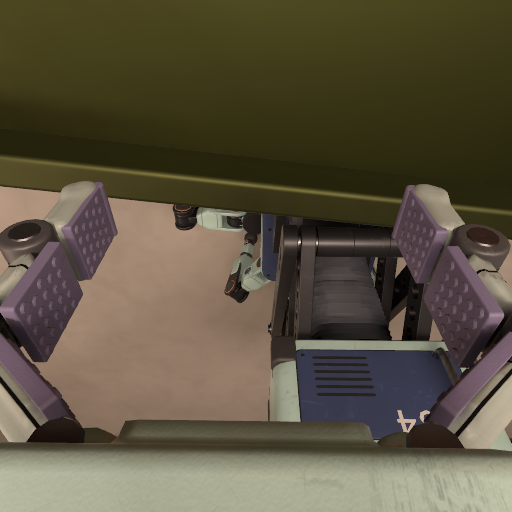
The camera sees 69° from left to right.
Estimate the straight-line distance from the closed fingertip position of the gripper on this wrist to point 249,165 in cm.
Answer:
18.6

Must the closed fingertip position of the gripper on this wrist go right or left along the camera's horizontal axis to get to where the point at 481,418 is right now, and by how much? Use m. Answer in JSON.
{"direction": "right", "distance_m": 0.044}

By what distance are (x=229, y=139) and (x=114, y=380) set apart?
192.8 centimetres

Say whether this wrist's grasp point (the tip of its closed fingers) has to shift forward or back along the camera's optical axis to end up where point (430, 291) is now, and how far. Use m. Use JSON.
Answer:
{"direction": "back", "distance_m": 0.025}

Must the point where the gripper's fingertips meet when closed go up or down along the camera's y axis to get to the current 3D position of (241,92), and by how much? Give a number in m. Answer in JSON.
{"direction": "up", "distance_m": 0.112}

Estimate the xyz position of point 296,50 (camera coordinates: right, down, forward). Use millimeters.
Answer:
(30, -153, 277)

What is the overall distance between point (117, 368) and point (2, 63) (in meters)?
1.814

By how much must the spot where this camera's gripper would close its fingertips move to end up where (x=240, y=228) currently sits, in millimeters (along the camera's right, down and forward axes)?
(-40, -55, 844)

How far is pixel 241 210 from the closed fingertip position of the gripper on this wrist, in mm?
173

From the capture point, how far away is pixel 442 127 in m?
0.313

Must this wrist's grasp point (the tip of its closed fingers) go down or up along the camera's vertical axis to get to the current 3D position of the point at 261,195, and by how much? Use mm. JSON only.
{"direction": "up", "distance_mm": 31}

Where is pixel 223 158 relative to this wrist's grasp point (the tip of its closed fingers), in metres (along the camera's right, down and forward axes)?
(-0.027, -0.066, 0.180)

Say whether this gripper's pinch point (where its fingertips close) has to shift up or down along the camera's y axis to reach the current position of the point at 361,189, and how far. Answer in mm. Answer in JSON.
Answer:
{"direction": "up", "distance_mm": 37}

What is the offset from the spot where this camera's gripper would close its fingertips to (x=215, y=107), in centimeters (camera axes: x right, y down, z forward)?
(-3.3, -10.4, 16.6)

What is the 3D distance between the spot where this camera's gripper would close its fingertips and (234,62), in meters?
0.194

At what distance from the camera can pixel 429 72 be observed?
0.286 metres

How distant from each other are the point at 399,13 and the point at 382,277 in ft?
1.770

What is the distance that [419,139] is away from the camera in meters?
0.320

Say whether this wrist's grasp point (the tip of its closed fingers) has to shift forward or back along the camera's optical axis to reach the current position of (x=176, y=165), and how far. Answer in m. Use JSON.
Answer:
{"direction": "forward", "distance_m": 0.161}

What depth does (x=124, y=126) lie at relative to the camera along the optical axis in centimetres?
31.5
